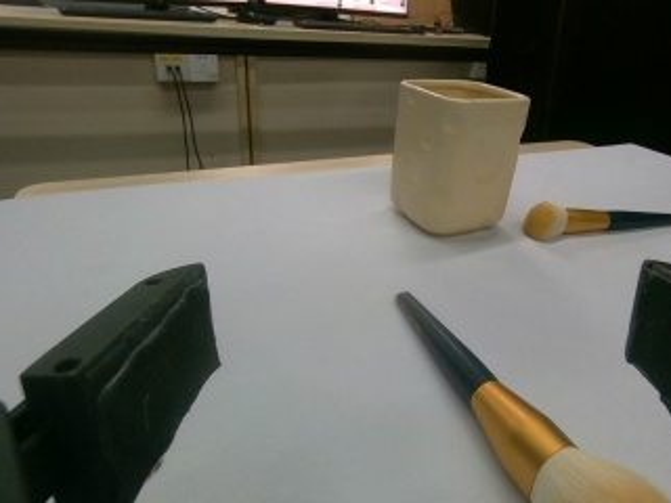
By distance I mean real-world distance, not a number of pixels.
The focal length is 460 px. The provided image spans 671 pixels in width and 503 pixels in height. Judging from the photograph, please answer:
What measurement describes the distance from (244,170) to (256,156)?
1085 millimetres

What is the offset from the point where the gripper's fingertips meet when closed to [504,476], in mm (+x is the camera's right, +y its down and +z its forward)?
(49, 84, 66)

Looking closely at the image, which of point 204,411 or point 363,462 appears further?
point 204,411

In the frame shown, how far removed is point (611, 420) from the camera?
0.20m

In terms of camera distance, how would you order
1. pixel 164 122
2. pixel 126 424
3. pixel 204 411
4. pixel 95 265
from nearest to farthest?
pixel 126 424, pixel 204 411, pixel 95 265, pixel 164 122

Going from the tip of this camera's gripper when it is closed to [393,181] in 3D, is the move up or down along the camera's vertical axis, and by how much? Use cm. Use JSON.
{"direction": "up", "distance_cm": 6.8}

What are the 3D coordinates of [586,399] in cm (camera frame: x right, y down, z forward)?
(12.4, 7.3, 21.4)

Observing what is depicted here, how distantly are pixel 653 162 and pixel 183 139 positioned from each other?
50.19 inches

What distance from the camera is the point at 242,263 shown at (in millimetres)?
320

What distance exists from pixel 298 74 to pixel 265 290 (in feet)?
4.44

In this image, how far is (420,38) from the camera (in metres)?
1.31

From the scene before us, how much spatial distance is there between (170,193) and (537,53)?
1301mm

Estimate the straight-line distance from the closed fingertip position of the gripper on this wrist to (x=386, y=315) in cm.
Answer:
16.3

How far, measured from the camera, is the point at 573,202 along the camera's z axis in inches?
17.48

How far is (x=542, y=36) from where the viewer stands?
130.3cm

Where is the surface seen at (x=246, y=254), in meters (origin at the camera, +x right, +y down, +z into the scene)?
(-0.063, 0.002, 0.332)

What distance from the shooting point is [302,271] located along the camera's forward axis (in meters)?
0.31

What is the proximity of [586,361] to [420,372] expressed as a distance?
9.4 cm

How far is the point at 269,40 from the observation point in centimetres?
112.8

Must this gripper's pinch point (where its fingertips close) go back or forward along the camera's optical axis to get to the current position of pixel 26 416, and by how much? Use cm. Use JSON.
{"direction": "back", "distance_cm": 4.9}

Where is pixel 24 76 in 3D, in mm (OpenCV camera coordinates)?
(-790, -447, 1228)

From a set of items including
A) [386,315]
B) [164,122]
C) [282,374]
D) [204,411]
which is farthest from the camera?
[164,122]

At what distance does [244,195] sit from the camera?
1.399 ft

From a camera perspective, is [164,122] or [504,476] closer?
[504,476]

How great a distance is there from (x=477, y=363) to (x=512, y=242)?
181mm

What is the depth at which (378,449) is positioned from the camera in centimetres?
19.0

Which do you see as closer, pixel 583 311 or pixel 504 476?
pixel 504 476
